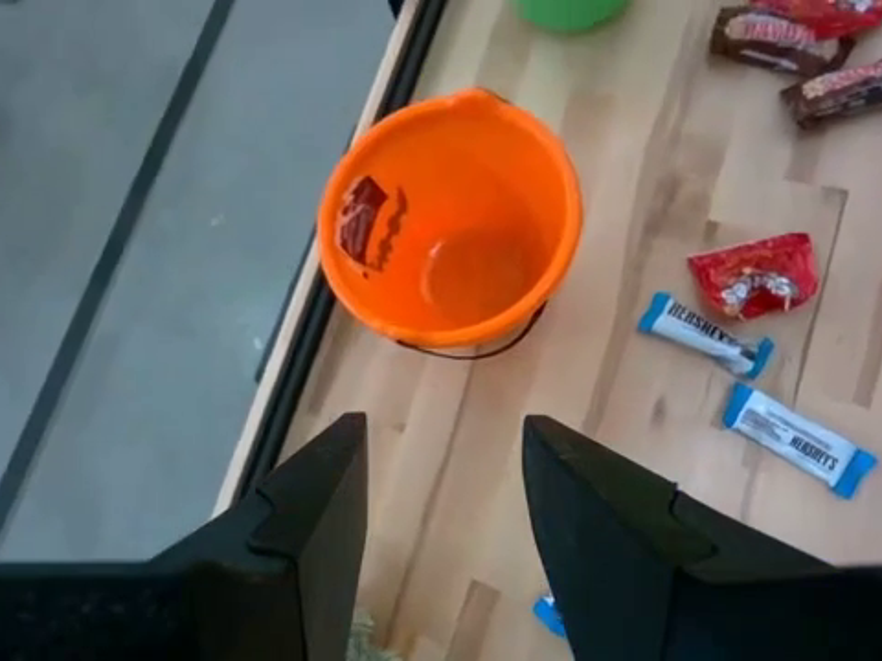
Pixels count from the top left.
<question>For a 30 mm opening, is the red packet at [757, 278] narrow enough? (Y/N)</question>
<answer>N</answer>
